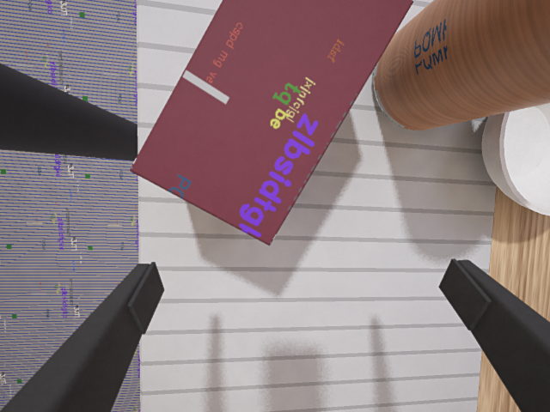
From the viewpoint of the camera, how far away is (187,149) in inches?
3.67

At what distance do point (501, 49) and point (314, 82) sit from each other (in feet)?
0.215

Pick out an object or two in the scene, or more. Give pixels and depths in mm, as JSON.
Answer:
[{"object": "box", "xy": [264, 104], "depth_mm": 95}, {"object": "can", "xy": [466, 63], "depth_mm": 104}, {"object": "bowl", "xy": [520, 155], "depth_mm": 189}]

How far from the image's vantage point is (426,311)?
202mm

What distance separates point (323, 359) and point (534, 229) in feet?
0.639

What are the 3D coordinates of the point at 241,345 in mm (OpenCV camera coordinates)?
(-24, 100, 185)

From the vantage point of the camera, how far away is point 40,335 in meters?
0.897

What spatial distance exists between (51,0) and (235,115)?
110.2 cm

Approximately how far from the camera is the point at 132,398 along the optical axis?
973 millimetres

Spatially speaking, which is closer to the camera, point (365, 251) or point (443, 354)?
point (365, 251)

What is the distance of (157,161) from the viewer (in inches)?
3.64

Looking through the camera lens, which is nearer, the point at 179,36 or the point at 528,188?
the point at 179,36

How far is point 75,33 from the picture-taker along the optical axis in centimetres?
78.9

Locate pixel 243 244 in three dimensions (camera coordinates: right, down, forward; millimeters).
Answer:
(-21, 26, 176)

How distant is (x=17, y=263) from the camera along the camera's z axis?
85.6 cm

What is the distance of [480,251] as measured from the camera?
201 millimetres

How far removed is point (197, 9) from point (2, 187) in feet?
3.467

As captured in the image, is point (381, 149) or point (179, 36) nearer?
point (179, 36)
